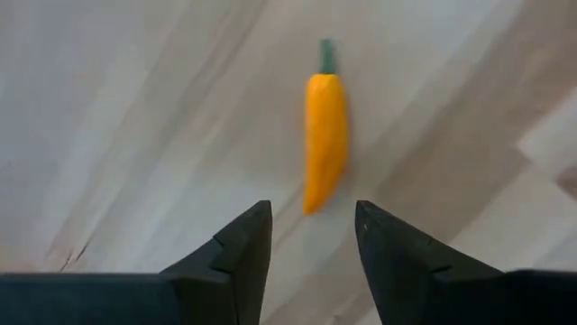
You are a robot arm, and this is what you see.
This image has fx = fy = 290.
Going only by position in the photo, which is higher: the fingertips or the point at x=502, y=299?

the fingertips

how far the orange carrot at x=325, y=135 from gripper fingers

~0.030 meters

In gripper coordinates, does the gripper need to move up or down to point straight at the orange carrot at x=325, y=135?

up

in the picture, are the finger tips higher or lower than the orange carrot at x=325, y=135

lower

